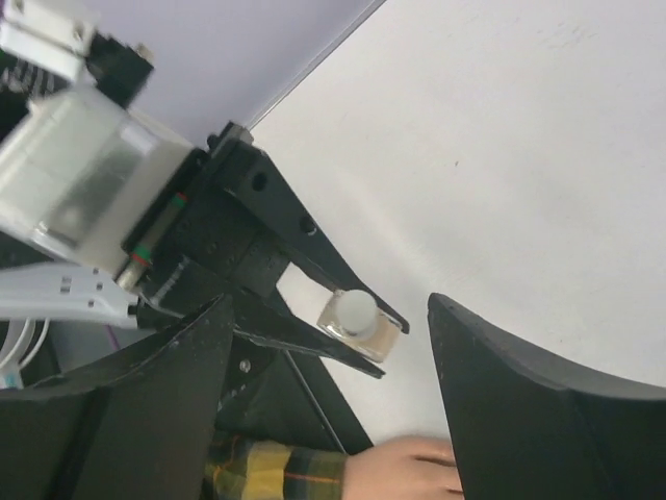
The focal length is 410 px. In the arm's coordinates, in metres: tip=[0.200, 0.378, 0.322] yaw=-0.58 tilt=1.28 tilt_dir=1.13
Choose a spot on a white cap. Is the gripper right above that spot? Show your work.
White cap: at (357, 313)
Spot straight below the gripper: (370, 324)
Gap right in the image: about -0.006 m
Gap up in the image: about 0.005 m
Image right, in the arm's axes = (cos(yaw), sin(yaw)) = (cos(-0.58), sin(-0.58)) = (0.836, -0.548)
Image up, in the arm's axes = (-sin(yaw), cos(yaw)) = (0.548, 0.836)
Move = gap right * image right + gap up * image up = -0.006 * (0.836, -0.548) + 0.005 * (0.548, 0.836) = (-0.002, 0.007) m
New position = tip + move = (0.200, 0.378) + (-0.002, 0.007) = (0.198, 0.385) m
Distance to move = sqrt((-0.002)^2 + 0.007^2) = 0.007 m
Lined up (within 0.02 m)? 0.007 < 0.02, so yes
